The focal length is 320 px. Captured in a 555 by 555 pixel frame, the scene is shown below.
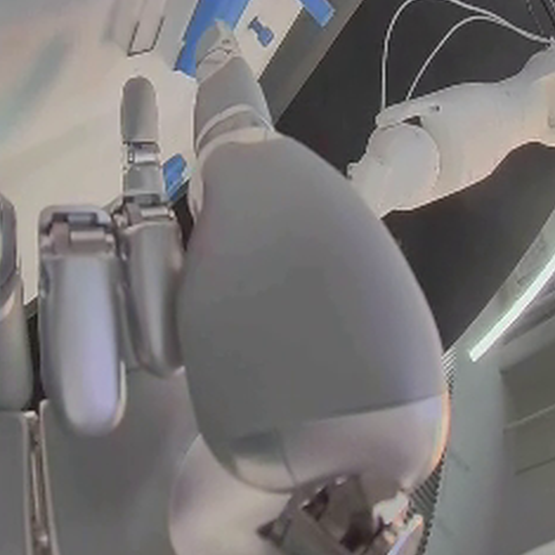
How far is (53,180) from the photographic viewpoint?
6.47 inches

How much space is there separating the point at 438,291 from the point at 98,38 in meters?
1.15

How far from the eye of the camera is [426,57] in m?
0.64

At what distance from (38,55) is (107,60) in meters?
0.04

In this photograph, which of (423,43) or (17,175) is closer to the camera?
(17,175)

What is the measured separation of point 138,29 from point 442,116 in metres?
0.39

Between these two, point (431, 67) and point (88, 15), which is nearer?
point (88, 15)

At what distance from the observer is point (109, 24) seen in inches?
4.40

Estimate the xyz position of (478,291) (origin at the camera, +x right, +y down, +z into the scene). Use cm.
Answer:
(68.4, 7.4, 101.5)

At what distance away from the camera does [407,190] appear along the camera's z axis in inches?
14.90

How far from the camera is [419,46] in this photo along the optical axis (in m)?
0.63

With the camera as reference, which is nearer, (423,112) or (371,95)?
(423,112)

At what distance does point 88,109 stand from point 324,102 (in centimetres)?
74.9

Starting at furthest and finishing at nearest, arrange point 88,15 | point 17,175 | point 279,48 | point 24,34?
point 279,48
point 17,175
point 88,15
point 24,34

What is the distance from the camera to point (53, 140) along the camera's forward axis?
138mm

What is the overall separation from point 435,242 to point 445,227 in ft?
0.16

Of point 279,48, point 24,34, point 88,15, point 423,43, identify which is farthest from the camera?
point 423,43

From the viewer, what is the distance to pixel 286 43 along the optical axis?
37.7 centimetres

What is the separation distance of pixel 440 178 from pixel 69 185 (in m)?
0.41

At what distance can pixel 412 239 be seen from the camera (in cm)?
100.9

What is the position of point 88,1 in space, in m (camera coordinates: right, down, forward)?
(-0.075, -0.088, 0.091)

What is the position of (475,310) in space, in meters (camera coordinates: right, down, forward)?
(0.693, 0.126, 1.045)

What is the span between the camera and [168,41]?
0.14 m
